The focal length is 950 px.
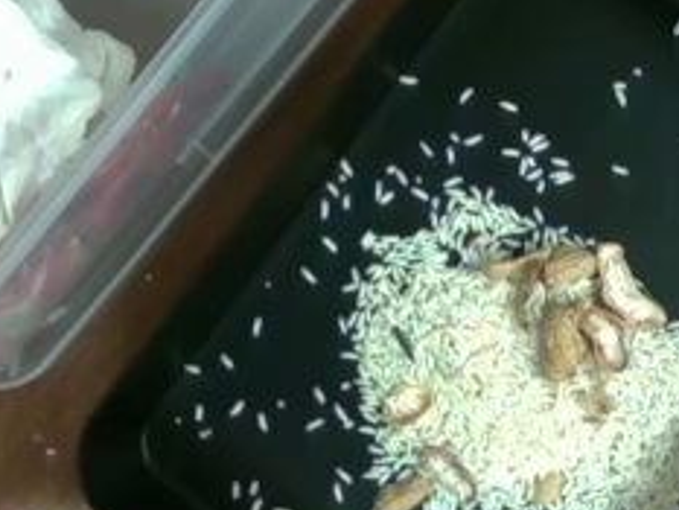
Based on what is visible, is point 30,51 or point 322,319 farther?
point 322,319

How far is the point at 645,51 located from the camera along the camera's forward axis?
32.9 centimetres

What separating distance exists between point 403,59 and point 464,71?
22 mm

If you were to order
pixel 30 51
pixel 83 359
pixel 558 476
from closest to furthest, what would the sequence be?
pixel 30 51 < pixel 558 476 < pixel 83 359

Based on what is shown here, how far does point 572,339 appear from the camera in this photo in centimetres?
31.4

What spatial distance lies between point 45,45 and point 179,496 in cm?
16.1

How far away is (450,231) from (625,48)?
0.294 feet

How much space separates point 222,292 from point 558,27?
151mm

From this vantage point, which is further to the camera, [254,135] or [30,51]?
[254,135]

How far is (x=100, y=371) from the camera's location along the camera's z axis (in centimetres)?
34.5

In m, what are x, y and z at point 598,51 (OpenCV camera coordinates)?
(0.092, -0.072, 0.331)

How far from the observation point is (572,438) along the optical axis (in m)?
0.32

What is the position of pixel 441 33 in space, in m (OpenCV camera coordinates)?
(0.037, -0.079, 0.336)

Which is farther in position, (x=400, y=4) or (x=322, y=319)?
(x=322, y=319)

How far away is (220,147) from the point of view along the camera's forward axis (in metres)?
0.34

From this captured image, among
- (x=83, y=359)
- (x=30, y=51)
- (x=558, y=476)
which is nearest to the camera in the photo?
(x=30, y=51)

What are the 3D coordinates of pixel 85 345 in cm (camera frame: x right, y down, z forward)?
(-9.1, 3.2, 34.6)

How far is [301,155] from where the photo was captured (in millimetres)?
325

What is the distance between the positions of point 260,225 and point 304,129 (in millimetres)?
37

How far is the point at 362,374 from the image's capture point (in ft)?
1.10

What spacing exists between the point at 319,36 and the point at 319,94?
2.1 cm

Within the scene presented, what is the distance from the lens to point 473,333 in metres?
0.33

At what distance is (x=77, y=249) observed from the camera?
1.026 ft
